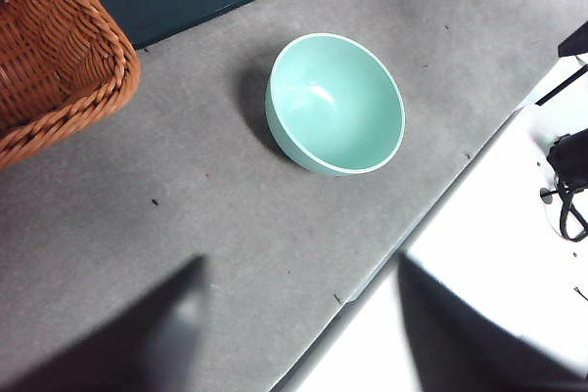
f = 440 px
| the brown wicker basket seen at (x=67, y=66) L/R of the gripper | Left |
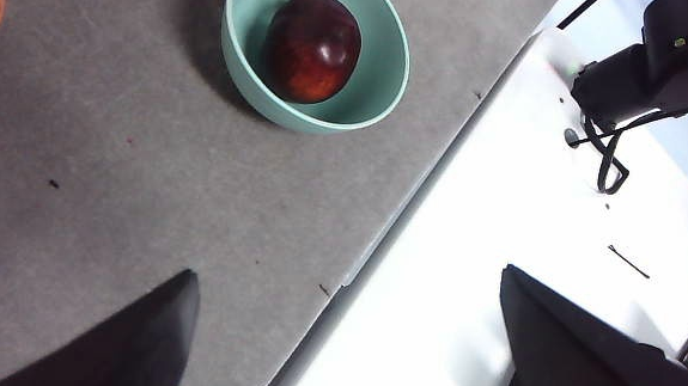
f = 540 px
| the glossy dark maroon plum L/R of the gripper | Left |
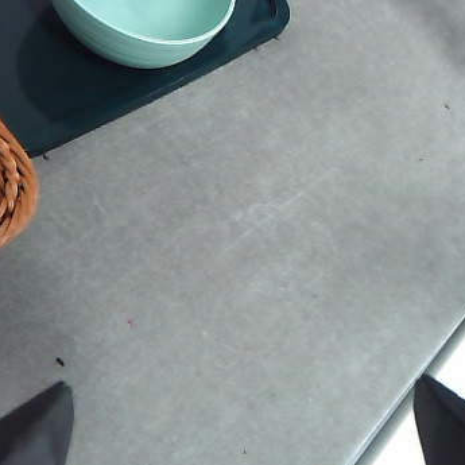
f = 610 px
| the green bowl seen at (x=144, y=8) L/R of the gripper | Left |
